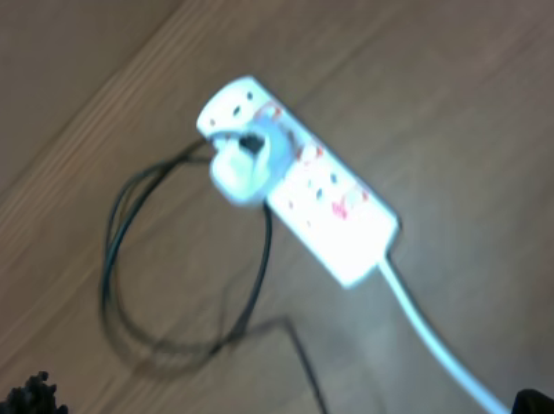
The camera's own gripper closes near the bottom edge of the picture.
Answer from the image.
Input: How far must I translate sideways so my jaws align with the white power strip at [326, 204], in inches?
Output: right: 1
Input: Is the white power strip at [326, 204] still farther away than 8 in along the line the tool tip is pointing? Answer yes or no.
Output: Yes.
